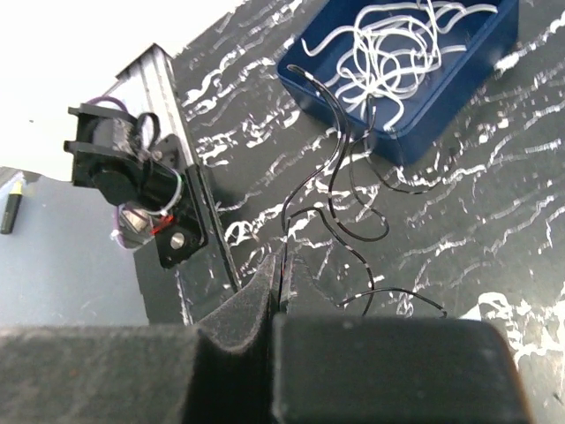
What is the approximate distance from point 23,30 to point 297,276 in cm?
68.7

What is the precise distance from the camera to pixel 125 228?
1.786 feet

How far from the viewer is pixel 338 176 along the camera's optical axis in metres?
0.41

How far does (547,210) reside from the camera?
29.5 cm

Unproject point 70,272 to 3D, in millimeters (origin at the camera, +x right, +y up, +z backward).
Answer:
(-308, -88, -572)

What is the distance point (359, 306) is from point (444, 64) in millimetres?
262

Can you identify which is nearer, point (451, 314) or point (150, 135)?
point (451, 314)

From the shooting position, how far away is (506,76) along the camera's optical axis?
1.159 feet

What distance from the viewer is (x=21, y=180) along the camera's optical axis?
2.446ft

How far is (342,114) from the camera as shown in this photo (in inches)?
14.25

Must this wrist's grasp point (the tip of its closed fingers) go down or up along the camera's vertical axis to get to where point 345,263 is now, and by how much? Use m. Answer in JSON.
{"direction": "down", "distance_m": 0.030}

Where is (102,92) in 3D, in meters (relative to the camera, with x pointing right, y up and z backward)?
(-0.327, 0.218, -0.717)

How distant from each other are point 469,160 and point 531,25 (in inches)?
6.08

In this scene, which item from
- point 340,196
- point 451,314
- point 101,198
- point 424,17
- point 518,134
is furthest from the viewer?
point 101,198

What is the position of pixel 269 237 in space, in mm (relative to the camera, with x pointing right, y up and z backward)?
(-13, -28, -420)

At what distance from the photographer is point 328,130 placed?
43.3 cm

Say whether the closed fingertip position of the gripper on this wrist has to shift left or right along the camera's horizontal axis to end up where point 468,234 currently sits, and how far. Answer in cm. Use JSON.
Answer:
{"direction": "right", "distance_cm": 15.9}

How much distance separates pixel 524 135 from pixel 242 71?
374 mm

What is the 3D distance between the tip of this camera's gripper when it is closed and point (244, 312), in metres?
0.06

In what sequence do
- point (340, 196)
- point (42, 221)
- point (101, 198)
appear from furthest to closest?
point (42, 221), point (101, 198), point (340, 196)

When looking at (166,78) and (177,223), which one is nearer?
(177,223)

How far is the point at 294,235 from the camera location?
15.94 inches

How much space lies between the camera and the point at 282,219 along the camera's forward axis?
0.42 meters

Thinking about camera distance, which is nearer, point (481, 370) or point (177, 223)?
point (481, 370)

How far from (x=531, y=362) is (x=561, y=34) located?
0.30 metres

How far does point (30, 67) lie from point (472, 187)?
2.257 ft

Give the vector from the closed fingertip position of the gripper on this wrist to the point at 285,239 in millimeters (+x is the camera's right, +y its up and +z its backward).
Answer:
(3, -10, -258)
